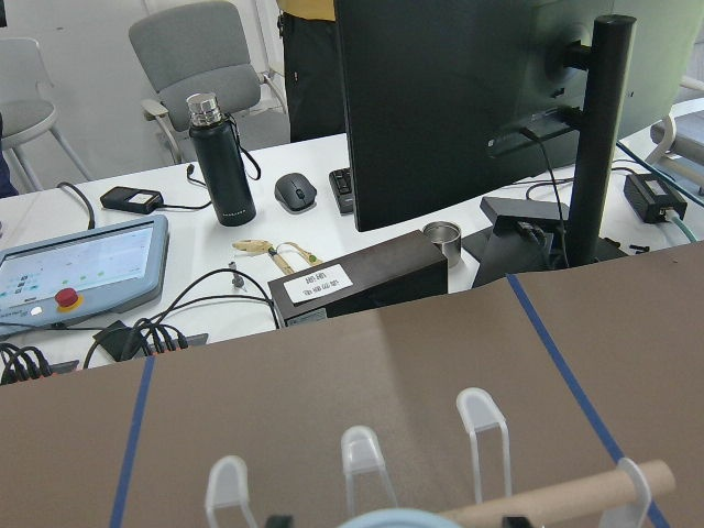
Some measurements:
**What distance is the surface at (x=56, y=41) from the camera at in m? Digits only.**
2.02

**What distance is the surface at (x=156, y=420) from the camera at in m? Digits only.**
0.48

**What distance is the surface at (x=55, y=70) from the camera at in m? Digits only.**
2.08

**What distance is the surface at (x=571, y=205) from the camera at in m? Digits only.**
0.63

